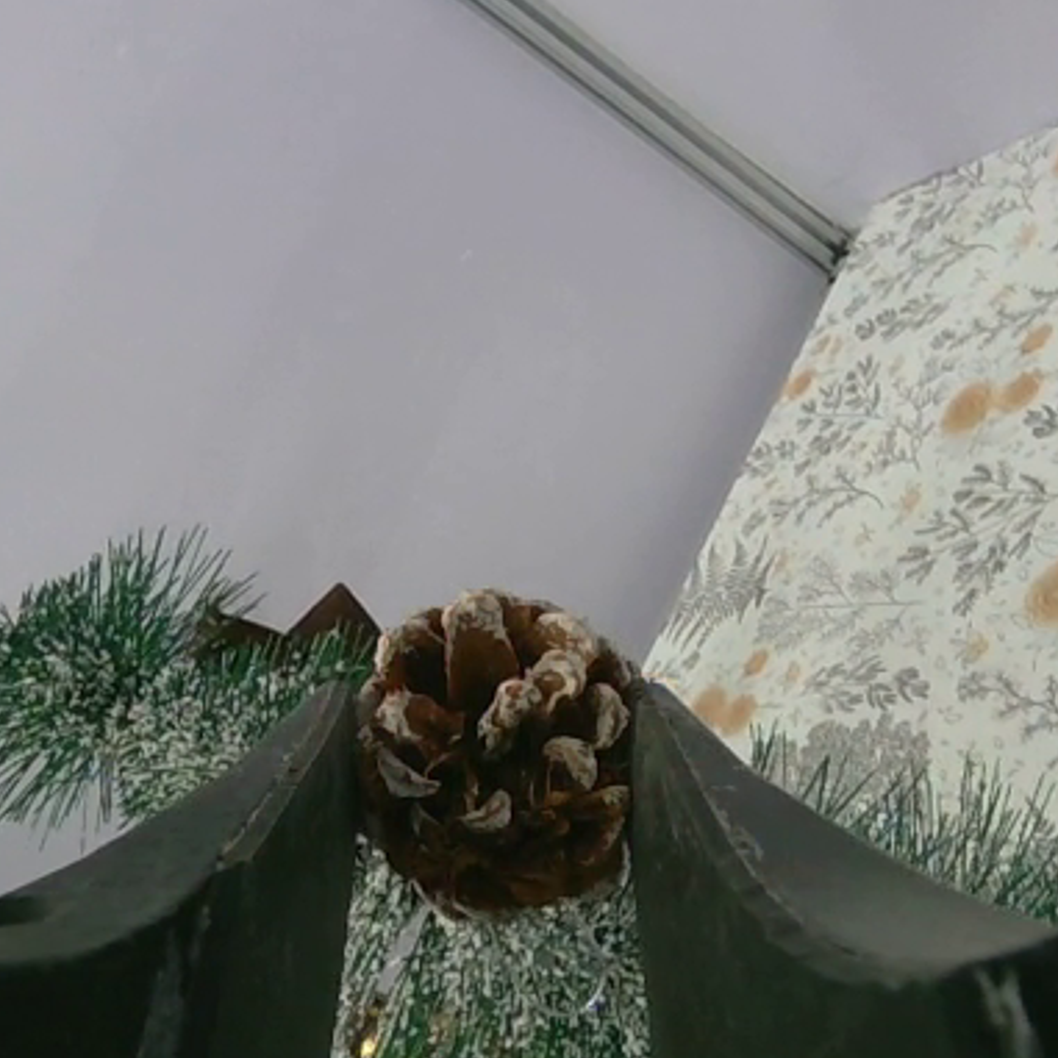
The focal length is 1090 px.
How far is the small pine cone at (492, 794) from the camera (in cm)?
13.8
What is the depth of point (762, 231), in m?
0.994
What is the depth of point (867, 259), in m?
0.901
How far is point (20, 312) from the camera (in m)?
0.811
